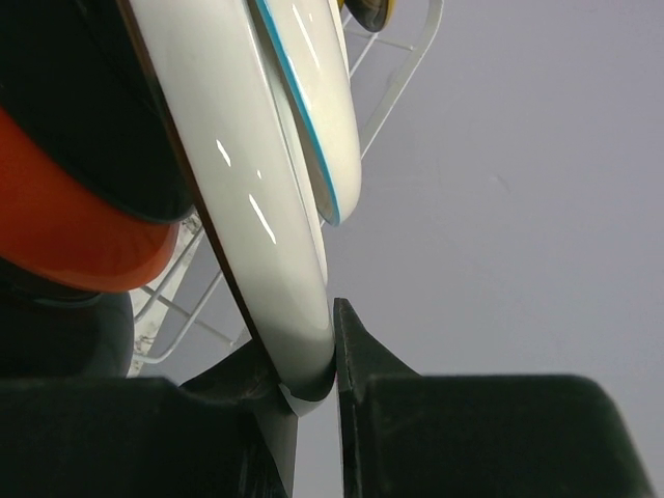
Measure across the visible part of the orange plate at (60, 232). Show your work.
Real size ≈ 2.8 cm
Edges: (28, 270), (83, 186)
Size in pixels = sqrt((83 - 28)^2 + (270 - 186)^2) = 100 px
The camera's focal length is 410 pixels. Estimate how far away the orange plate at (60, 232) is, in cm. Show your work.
Distance = focal length * real size / size in pixels = 410 * 2.8 / 100 = 11.5 cm
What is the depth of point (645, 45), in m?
0.30
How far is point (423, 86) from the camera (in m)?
0.35
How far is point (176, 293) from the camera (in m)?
0.34
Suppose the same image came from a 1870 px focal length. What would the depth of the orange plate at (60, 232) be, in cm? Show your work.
Distance = focal length * real size / size in pixels = 1870 * 2.8 / 100 = 52.4 cm
